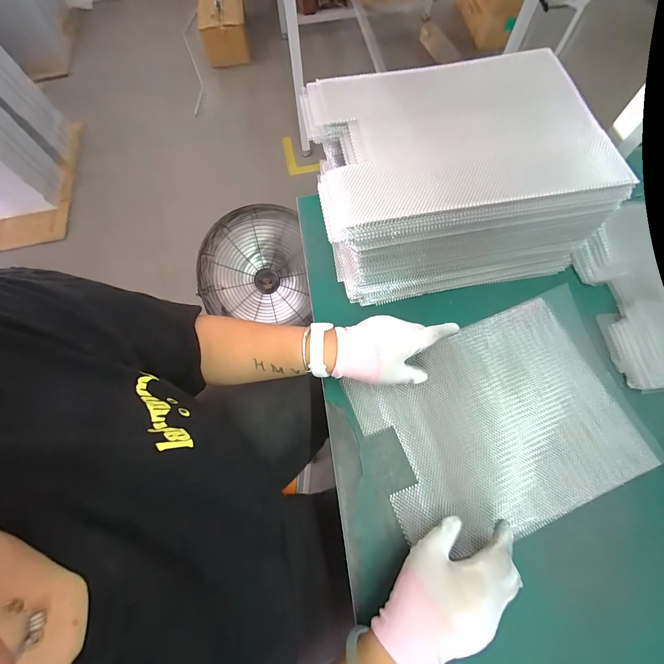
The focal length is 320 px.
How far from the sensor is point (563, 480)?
0.390 metres

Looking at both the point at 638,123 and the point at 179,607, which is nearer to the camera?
the point at 179,607

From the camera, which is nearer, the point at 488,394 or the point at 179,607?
the point at 179,607

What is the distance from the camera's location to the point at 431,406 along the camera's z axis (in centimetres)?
43.7

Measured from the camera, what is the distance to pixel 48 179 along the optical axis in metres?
1.486

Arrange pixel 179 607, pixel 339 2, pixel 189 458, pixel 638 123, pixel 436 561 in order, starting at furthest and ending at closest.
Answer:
pixel 339 2 > pixel 638 123 > pixel 436 561 > pixel 189 458 > pixel 179 607

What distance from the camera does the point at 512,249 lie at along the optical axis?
17.41 inches

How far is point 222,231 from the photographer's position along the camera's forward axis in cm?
101.9

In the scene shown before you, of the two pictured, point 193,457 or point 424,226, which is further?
point 424,226

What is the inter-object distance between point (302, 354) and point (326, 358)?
31 millimetres

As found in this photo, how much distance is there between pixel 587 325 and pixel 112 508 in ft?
1.890

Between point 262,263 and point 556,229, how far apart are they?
0.793 metres

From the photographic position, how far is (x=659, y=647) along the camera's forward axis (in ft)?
1.162

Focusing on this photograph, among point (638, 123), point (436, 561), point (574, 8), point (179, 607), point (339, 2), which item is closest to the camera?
point (179, 607)

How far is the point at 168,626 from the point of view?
198 millimetres

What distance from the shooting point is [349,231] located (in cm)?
36.0

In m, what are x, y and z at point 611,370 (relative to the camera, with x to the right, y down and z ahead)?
(0.384, 0.053, 0.440)

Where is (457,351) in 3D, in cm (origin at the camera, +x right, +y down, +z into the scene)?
(17.8, 2.8, 45.2)

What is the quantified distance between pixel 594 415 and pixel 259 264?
888 millimetres

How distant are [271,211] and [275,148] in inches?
45.26

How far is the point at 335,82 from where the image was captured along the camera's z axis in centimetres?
43.8

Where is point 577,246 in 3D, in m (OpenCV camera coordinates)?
(0.355, -0.123, 0.463)

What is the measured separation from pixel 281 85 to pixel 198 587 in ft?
6.869
